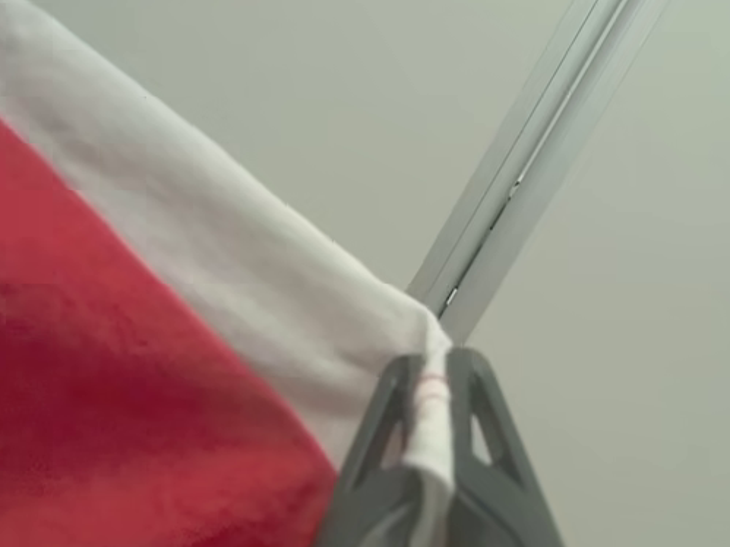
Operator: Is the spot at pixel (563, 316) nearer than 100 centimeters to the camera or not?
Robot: yes
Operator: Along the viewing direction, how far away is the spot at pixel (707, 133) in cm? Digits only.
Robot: 58.2
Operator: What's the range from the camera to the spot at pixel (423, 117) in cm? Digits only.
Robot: 66.3
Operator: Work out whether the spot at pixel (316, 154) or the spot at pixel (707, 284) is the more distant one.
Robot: spot at pixel (316, 154)
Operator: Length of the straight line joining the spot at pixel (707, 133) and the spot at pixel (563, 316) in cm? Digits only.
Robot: 19.1
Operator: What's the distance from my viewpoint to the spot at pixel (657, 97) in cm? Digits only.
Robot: 59.7
